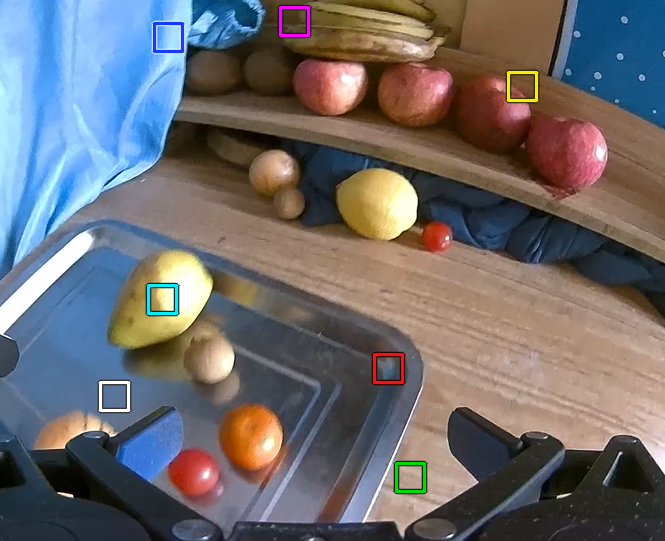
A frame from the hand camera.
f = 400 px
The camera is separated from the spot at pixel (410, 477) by 8 inches.
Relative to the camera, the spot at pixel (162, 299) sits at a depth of 9 inches.
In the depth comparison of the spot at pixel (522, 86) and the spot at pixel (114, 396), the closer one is the spot at pixel (114, 396).
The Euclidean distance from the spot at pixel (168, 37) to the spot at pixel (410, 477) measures 16 inches.
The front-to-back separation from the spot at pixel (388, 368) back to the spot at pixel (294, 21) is 6 inches.
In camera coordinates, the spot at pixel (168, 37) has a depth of 13 inches.
